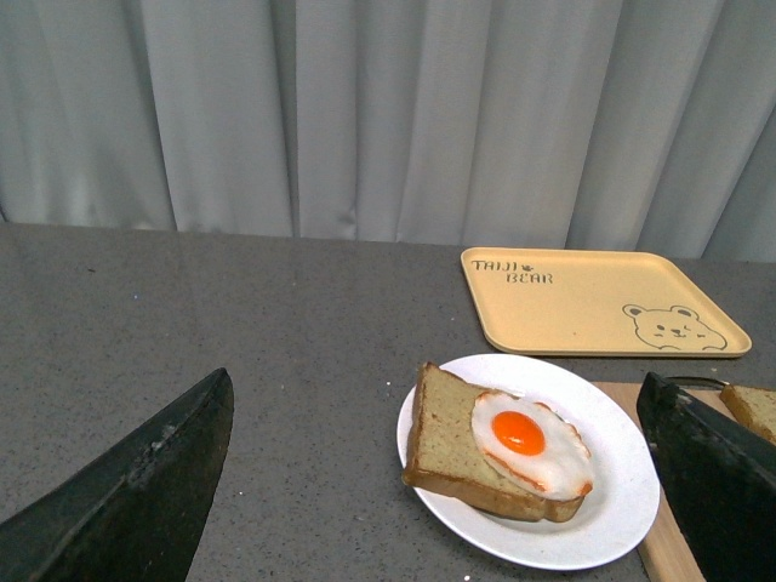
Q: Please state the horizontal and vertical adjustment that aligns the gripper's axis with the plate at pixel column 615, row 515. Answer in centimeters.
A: 15.5 centimeters to the right, 24.4 centimeters down
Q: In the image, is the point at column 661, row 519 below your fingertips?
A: yes
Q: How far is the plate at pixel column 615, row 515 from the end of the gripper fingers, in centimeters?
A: 32.3 centimeters
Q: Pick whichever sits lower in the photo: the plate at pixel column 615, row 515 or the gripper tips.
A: the plate at pixel column 615, row 515
